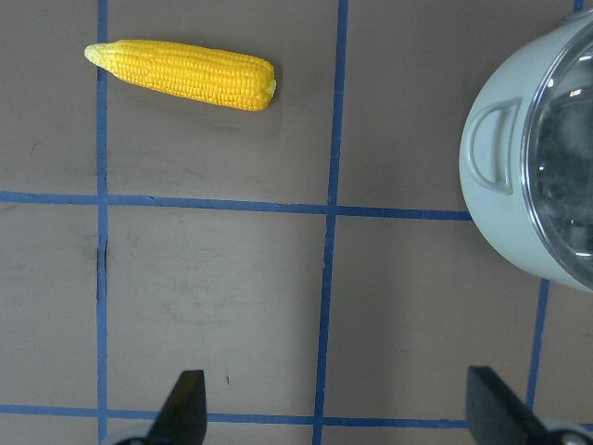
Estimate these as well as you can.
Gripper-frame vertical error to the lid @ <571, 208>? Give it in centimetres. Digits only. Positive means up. 4.6
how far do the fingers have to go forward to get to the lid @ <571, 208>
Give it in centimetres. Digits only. 25.6
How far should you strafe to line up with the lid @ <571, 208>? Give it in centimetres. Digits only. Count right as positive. 24.9
